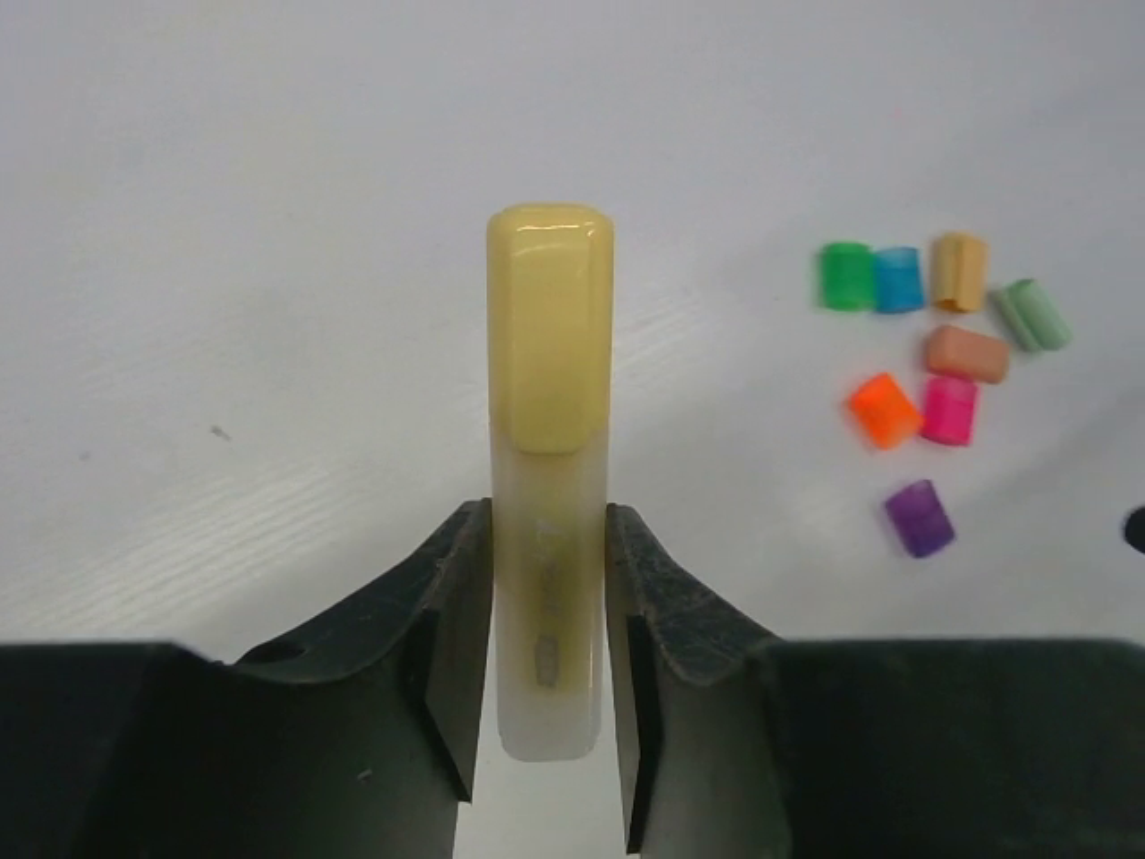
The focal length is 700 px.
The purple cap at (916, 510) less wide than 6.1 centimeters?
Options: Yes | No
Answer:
Yes
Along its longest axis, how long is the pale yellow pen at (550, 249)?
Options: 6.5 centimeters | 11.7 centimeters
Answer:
11.7 centimeters
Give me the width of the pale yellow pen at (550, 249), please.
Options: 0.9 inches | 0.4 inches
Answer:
0.9 inches
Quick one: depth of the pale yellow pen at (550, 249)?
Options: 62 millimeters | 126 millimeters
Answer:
126 millimeters
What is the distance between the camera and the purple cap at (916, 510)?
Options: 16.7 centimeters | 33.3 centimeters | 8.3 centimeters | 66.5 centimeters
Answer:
33.3 centimeters
